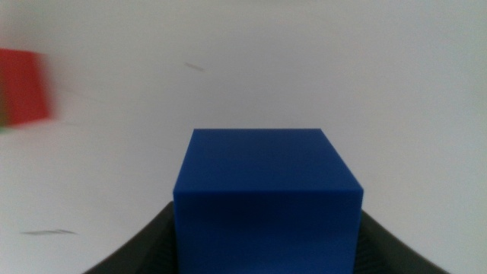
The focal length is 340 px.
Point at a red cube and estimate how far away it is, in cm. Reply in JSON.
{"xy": [22, 86], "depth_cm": 24.1}
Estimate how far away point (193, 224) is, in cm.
9.6
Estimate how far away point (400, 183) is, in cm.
27.1
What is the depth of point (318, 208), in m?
0.097
